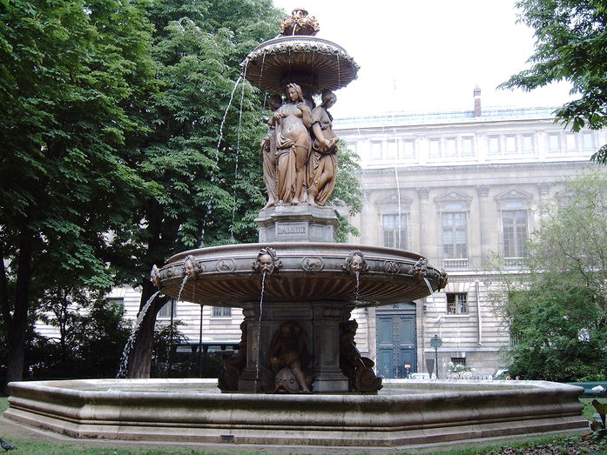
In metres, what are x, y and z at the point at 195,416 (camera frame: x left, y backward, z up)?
(1.30, -8.40, -2.28)

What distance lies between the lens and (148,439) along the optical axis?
27.5 ft

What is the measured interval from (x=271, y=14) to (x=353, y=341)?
1853 centimetres

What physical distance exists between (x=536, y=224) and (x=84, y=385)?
4126 cm

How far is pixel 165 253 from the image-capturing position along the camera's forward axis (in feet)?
75.3

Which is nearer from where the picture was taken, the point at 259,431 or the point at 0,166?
the point at 259,431

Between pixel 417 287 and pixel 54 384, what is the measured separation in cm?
735

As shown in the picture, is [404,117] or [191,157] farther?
[404,117]

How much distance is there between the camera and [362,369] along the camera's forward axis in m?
11.1

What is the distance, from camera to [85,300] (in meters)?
29.7

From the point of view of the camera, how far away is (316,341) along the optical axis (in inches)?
424

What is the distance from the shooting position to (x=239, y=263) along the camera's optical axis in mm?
9325

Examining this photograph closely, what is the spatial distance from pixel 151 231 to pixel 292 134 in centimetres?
1283

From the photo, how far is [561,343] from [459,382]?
14340 millimetres

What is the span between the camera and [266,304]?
1108cm

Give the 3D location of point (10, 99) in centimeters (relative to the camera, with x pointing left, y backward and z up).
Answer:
(666, -1578, 291)

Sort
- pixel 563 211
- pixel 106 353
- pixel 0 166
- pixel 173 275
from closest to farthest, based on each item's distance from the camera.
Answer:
pixel 173 275 < pixel 0 166 < pixel 106 353 < pixel 563 211

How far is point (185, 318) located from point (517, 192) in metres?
25.3

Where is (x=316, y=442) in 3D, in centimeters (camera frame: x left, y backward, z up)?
(-15, -797, -246)

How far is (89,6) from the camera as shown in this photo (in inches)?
773

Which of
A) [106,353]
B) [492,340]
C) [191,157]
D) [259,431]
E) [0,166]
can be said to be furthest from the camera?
[492,340]

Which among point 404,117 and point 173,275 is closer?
point 173,275

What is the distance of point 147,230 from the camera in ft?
75.1
